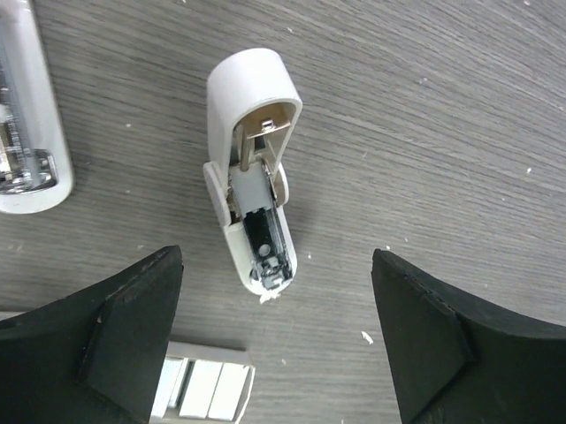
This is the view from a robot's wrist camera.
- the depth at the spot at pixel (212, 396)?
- I'd estimate 169 mm.
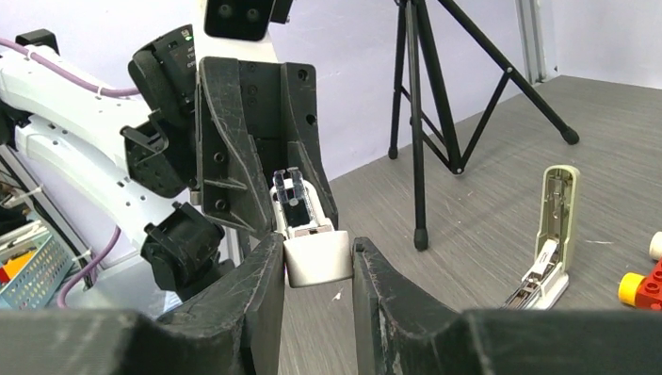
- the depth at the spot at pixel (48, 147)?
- I'd estimate 465 mm.
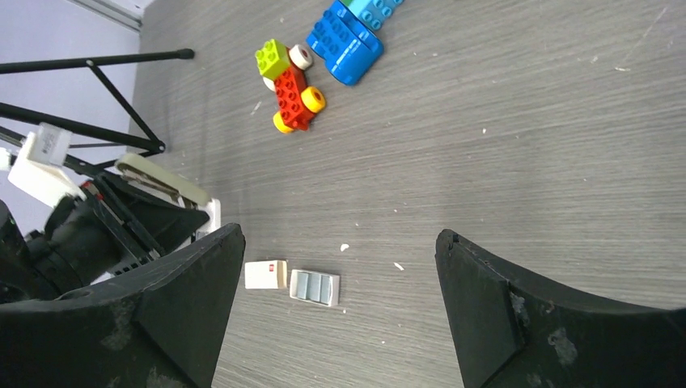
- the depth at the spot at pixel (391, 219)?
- I'd estimate 329 mm.
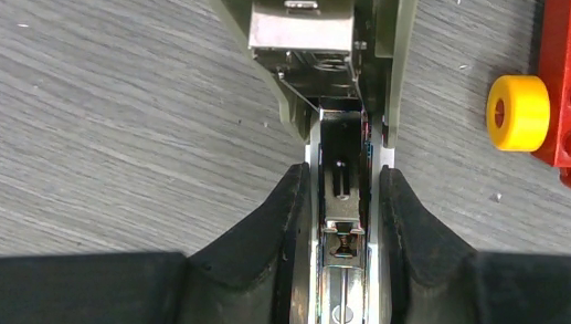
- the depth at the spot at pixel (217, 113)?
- I'd estimate 183 mm.
